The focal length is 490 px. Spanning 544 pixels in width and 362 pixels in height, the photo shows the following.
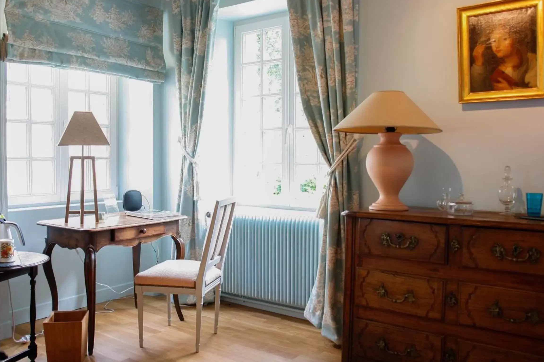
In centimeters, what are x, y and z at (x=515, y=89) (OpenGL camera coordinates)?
(126, 47, -257)

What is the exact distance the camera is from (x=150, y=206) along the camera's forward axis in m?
4.18

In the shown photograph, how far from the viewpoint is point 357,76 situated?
311 cm

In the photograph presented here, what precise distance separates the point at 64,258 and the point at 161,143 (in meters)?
1.23

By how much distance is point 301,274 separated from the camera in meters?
3.51

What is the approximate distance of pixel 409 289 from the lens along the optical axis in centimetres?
240

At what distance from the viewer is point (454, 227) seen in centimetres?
228

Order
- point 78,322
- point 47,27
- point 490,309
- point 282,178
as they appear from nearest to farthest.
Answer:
1. point 490,309
2. point 78,322
3. point 47,27
4. point 282,178

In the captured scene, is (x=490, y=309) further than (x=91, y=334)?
No

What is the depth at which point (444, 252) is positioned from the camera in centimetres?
230

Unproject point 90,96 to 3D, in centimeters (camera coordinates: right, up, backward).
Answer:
(-145, 67, -389)

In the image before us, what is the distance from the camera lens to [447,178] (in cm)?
280

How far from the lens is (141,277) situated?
119 inches

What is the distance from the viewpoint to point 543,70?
8.16 ft

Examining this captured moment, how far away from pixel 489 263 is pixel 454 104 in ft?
3.23

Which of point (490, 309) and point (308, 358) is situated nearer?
point (490, 309)

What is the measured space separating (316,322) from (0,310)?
6.82 ft

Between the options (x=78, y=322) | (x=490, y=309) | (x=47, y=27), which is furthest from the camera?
(x=47, y=27)

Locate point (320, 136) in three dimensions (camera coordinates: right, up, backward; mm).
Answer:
(318, 292, -3226)

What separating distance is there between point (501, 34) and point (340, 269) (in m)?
1.62

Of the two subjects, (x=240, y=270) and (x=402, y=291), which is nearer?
(x=402, y=291)

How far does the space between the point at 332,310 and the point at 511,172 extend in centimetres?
131

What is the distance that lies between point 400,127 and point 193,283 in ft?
4.97
